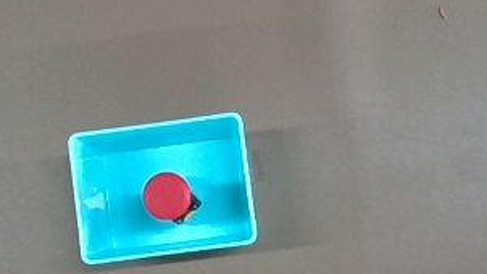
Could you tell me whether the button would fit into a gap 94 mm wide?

Yes.

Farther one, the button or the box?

box

